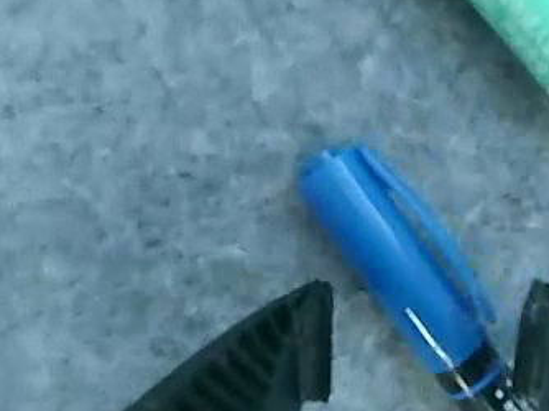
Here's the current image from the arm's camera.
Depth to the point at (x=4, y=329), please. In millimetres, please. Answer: About 131 millimetres.
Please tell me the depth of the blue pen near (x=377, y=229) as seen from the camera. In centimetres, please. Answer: About 11.8 centimetres.
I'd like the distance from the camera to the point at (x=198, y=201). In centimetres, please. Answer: About 12.9 centimetres.
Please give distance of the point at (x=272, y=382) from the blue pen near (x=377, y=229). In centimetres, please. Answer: About 3.0 centimetres.
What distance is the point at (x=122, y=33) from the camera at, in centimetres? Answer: About 12.9 centimetres.
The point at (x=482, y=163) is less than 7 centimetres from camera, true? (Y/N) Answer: N.
